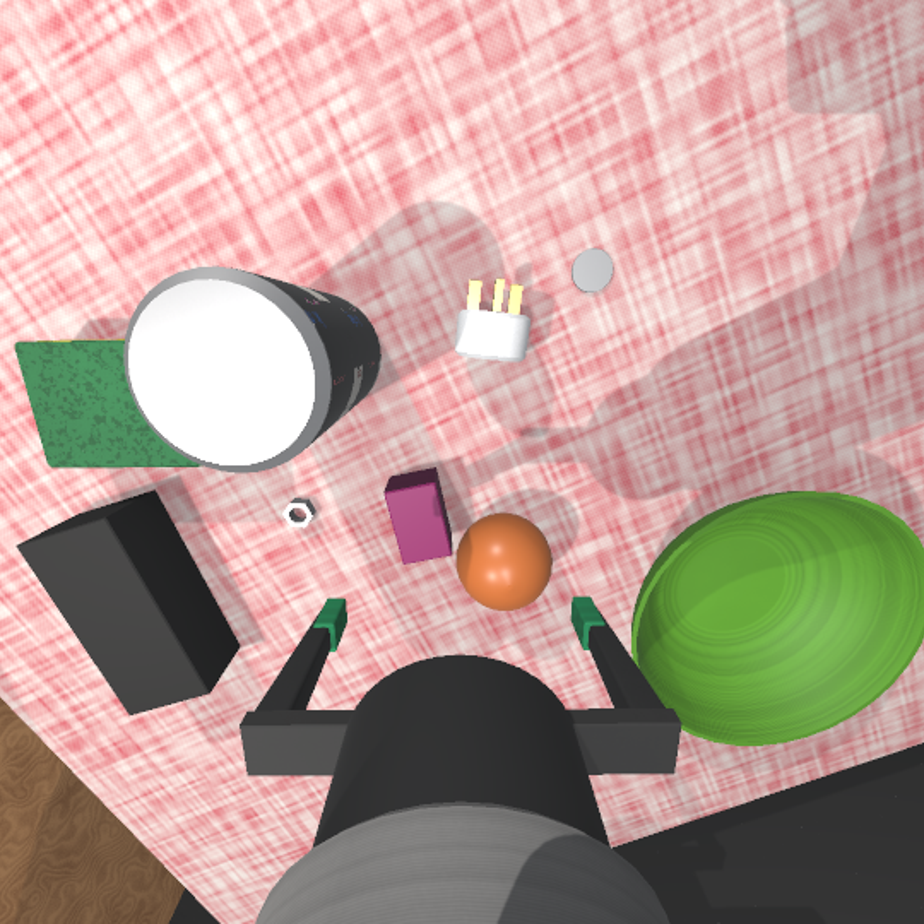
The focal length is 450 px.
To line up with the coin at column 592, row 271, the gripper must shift right.
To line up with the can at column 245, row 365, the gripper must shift left.
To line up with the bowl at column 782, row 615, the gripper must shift right.
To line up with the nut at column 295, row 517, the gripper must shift left.
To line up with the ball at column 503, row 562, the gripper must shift right.
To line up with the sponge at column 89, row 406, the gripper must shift left.
